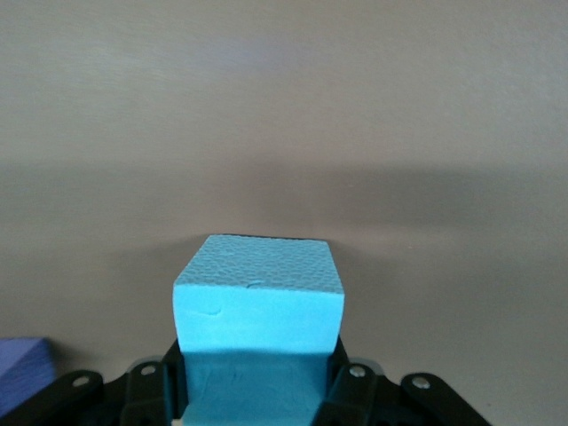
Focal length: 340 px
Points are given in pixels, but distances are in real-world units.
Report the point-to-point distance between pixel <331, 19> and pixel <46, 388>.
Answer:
Approximately 0.176 metres
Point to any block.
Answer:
<256, 297>
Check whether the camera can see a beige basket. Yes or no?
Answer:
No
